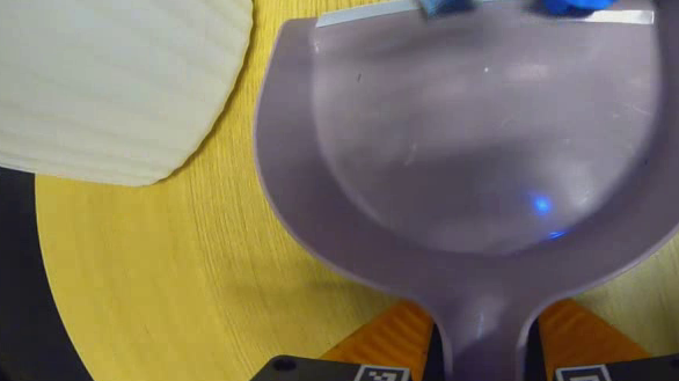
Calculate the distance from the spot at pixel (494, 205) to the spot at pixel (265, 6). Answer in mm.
Roughly 186 mm in a straight line.

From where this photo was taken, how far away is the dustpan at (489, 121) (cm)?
I'd say 13.8 cm.

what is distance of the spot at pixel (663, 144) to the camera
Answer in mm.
About 101 mm from the camera.

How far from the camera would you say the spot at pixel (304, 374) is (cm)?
Depth: 8.5 cm.

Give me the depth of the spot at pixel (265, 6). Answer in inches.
It's roughly 8.0 in from the lens.

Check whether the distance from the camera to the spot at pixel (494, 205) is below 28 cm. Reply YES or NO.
YES

